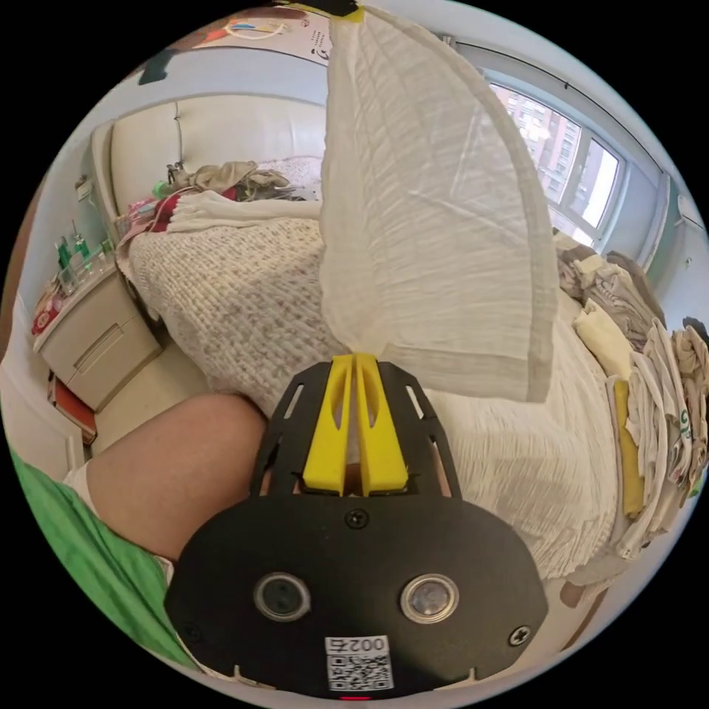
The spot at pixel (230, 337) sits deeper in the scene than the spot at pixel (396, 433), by 6.4 inches.
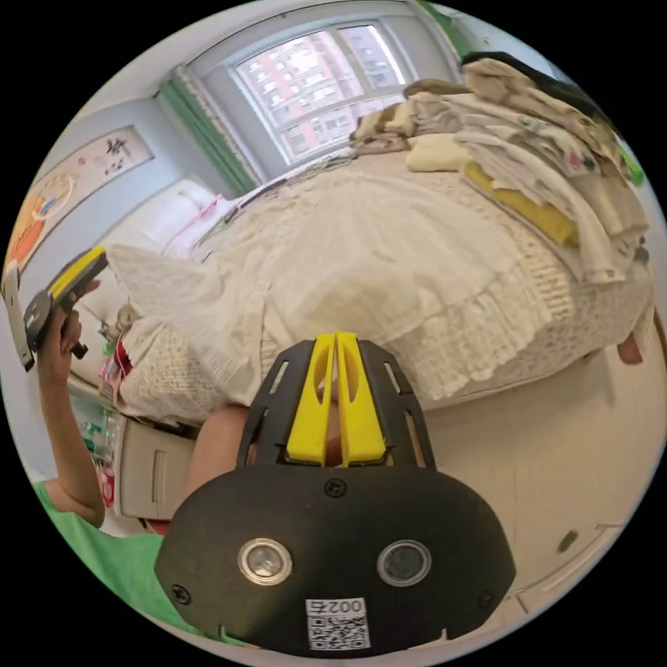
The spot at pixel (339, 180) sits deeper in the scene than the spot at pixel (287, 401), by 15.7 inches.
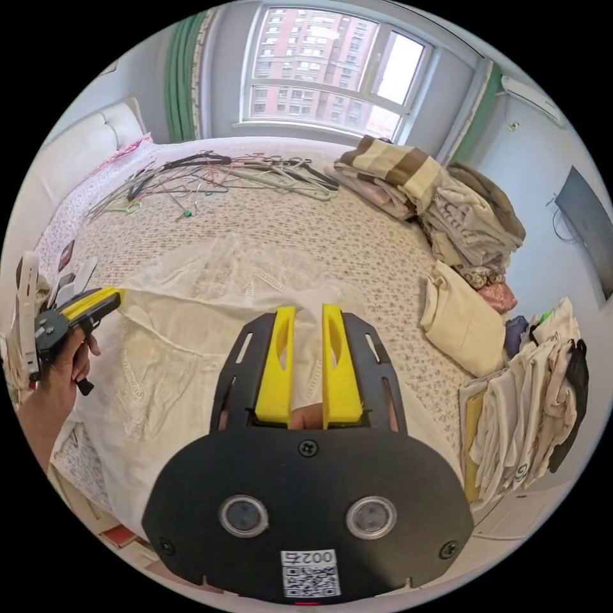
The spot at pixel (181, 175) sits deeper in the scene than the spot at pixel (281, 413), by 18.6 inches.
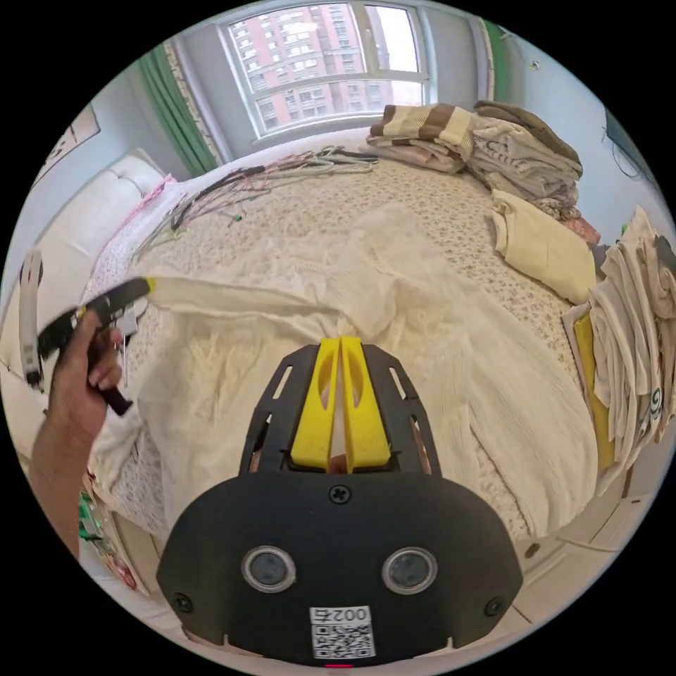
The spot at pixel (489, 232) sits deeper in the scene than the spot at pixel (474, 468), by 6.2 inches.
